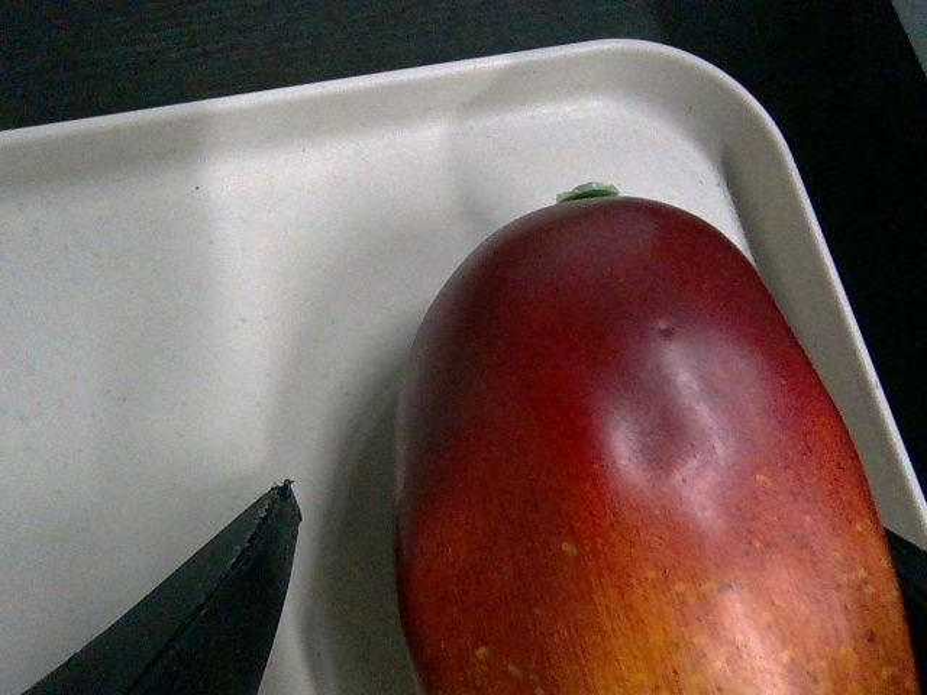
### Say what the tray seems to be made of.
It seems to be made of smooth, hard plastic or melamine.

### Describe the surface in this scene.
A pale, speckled tray with raised edges and a rounded corner sits on a dark surface.

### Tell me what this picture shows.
A close-up of a glossy red and orange fruit, resembling a mango, on an off-white tray, with dark gripper fingers reaching in from the bottom and right edges.

### Before grasping the mango at pixel (638, 478), what lateral and vertical alignment move is needed? I need it in cm. Roughly is fine. Reply in plain English.
Needs 1 centimeter to the right and 3 centimeters up to point at the mango at pixel (638, 478).

